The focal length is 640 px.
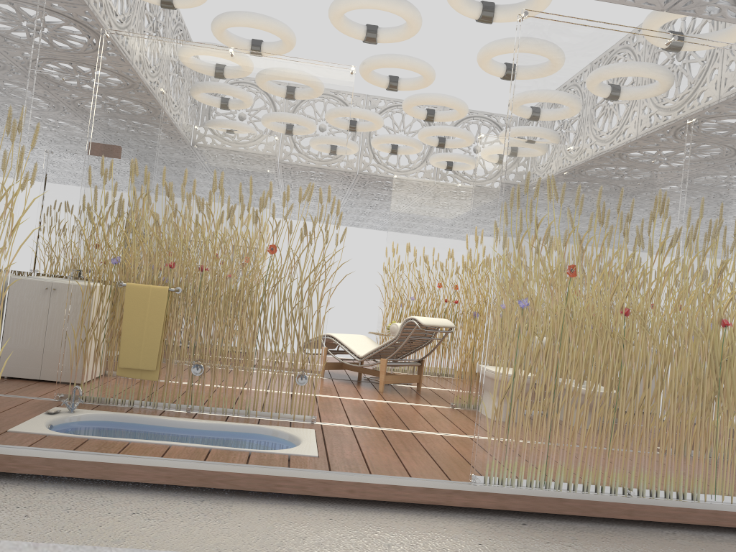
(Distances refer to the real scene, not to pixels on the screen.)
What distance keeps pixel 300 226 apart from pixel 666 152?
240 cm

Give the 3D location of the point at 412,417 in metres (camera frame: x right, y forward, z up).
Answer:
(0.36, 5.23, -1.16)

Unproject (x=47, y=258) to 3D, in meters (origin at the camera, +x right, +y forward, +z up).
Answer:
(-2.80, 5.55, 0.15)

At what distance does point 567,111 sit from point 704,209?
96cm

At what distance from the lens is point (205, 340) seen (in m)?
4.49

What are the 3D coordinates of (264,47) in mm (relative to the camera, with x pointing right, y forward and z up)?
(-915, 5657, 2025)

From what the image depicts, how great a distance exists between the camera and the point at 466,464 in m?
3.86

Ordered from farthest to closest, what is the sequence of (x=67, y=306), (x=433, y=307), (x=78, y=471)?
(x=433, y=307) → (x=67, y=306) → (x=78, y=471)

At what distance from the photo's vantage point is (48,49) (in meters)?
5.57

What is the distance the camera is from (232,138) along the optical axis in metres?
4.54

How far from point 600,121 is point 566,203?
0.50 metres

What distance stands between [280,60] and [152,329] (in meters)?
2.11

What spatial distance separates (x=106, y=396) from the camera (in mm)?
4403

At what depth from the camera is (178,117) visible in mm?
4498

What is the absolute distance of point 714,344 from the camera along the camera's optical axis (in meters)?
3.58

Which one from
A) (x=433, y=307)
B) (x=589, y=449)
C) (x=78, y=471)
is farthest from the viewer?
(x=433, y=307)

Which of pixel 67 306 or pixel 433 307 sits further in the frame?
pixel 433 307

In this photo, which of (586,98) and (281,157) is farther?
(281,157)

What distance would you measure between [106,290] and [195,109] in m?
1.41

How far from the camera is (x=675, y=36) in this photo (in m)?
3.59

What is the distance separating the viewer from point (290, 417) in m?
4.54

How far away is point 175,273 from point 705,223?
3383 mm

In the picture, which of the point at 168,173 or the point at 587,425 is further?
the point at 168,173
